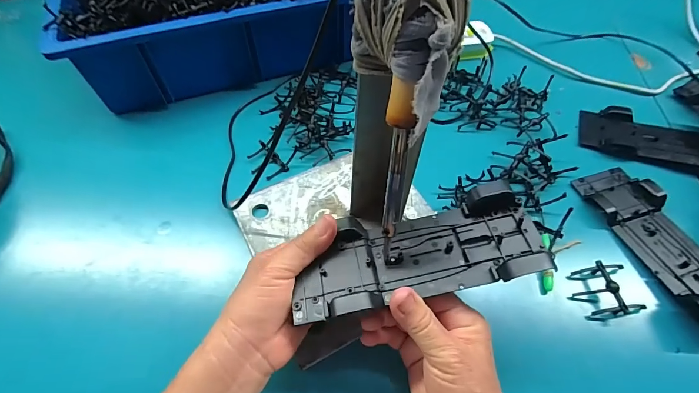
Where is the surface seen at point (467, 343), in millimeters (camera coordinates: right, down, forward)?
(84, 105, 254)

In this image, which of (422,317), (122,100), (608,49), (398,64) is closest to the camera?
(398,64)

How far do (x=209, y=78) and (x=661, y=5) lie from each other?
0.782 meters

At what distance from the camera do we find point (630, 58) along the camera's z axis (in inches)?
22.26

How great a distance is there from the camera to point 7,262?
36.4 centimetres

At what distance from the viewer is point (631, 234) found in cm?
38.1

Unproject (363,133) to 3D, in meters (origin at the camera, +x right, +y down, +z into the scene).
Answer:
(0.012, -0.055, 0.307)

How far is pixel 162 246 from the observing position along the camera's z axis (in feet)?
1.245

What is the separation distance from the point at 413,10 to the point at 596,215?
33.8 centimetres

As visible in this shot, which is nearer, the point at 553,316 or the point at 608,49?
the point at 553,316

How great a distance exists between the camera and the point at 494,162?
445mm

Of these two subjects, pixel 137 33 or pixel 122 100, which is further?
pixel 122 100

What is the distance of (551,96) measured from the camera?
0.513 metres

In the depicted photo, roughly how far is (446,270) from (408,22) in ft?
0.577

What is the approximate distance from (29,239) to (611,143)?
67.7cm

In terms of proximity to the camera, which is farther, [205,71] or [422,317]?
[205,71]

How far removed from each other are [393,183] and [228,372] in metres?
0.174

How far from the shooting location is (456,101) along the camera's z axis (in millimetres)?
501

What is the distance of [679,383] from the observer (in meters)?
0.323

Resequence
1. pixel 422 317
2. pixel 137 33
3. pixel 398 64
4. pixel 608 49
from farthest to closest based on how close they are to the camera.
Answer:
pixel 608 49
pixel 137 33
pixel 422 317
pixel 398 64

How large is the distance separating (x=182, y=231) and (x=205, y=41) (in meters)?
0.237

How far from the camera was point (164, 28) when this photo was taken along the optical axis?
422 millimetres

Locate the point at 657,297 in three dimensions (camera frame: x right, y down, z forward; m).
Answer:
(0.307, 0.101, 0.354)
